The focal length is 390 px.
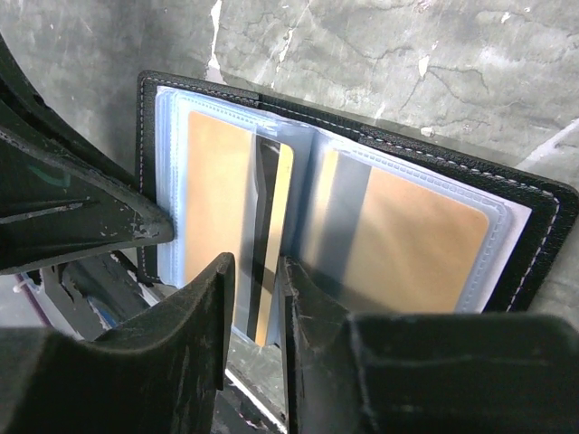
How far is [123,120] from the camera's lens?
0.212 m

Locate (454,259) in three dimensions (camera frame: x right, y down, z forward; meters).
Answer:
(0.045, 0.011, 0.109)

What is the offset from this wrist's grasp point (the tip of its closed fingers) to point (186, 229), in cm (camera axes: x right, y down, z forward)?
(-3.3, -1.2, 2.5)

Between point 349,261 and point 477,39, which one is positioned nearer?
point 477,39

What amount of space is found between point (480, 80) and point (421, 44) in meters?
0.019

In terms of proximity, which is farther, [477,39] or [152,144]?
[152,144]

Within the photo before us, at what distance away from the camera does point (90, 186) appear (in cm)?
16.2

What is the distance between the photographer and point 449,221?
0.108 m

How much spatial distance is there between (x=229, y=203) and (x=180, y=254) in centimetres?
4.7

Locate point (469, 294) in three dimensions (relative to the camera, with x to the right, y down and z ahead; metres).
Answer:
(0.049, 0.021, 0.109)

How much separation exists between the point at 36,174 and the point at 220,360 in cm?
11.0

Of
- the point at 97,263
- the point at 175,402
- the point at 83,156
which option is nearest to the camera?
the point at 175,402

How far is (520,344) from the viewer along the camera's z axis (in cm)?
3.4

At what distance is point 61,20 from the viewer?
227mm

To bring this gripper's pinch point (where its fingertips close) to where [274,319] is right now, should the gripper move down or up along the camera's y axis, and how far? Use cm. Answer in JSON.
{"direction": "down", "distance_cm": 2.4}

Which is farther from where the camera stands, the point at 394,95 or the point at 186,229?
the point at 186,229

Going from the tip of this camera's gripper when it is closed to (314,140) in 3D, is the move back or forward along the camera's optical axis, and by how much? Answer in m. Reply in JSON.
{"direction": "back", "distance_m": 0.019}

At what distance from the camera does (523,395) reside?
1.22 inches

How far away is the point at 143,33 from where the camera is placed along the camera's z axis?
18.1 cm

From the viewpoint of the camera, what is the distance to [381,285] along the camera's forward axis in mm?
126

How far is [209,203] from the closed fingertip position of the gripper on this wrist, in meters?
0.033

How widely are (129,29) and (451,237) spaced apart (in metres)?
0.175

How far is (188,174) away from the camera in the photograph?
6.41 inches

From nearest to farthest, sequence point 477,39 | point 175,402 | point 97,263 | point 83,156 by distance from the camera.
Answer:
1. point 175,402
2. point 477,39
3. point 83,156
4. point 97,263

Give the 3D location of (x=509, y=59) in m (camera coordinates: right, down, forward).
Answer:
(0.053, -0.038, 0.096)

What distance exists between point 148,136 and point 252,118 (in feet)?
0.219
